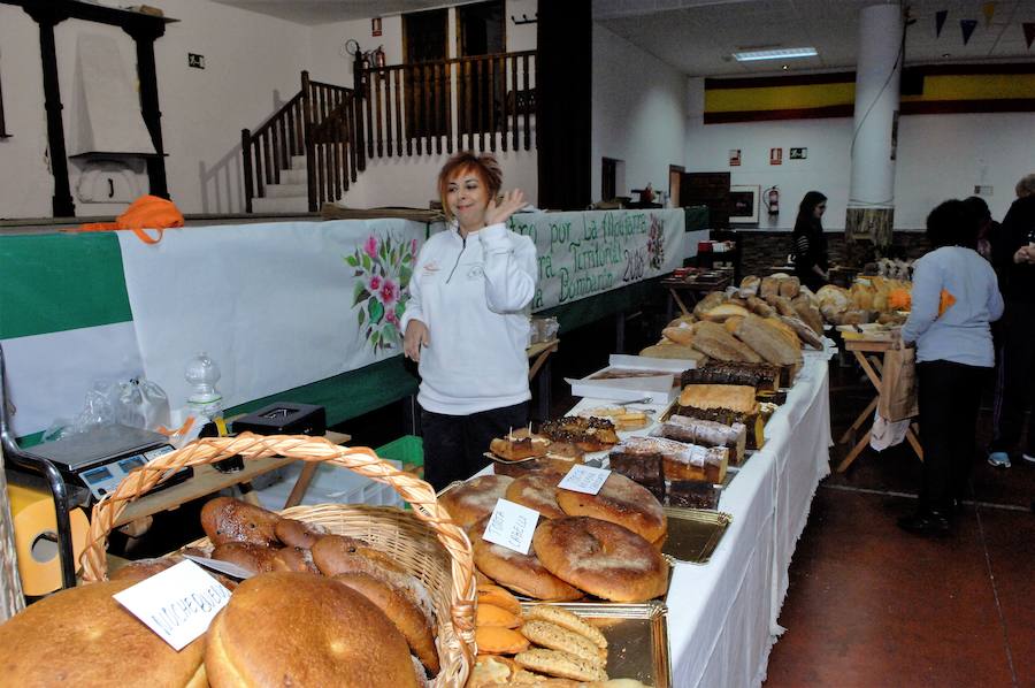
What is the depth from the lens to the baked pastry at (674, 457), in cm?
197.9
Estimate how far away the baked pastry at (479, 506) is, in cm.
165.2
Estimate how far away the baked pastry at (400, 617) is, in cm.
101.0
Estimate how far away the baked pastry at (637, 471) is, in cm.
186.6
